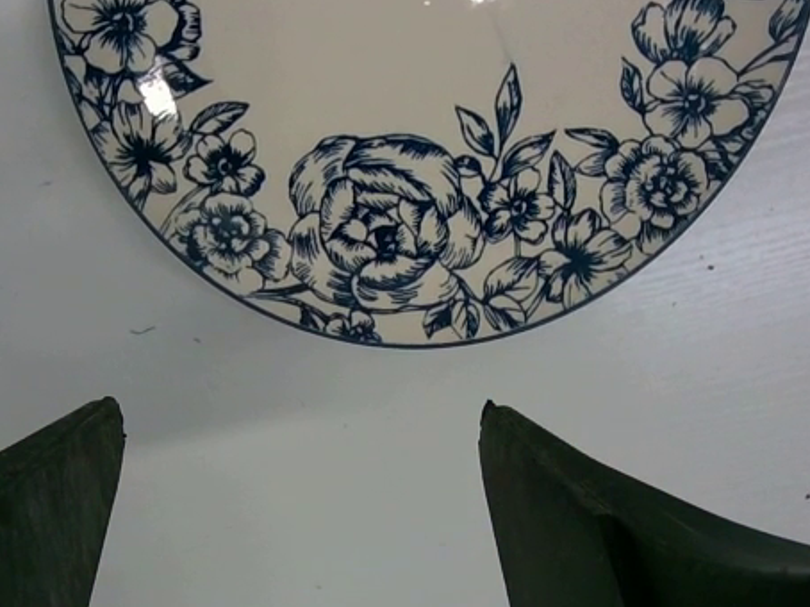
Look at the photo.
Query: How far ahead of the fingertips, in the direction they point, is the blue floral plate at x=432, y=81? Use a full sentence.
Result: The blue floral plate at x=432, y=81 lies ahead of the gripper tips, along the gripper axis, by 0.123 meters.
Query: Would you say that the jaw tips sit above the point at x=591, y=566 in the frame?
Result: Yes.
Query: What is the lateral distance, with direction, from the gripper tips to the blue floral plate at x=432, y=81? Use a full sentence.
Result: The left/right gap between the gripper fingers and the blue floral plate at x=432, y=81 measures 0.040 meters right.
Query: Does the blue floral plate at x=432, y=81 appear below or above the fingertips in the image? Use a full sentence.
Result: The blue floral plate at x=432, y=81 appears above the fingertips in the image.
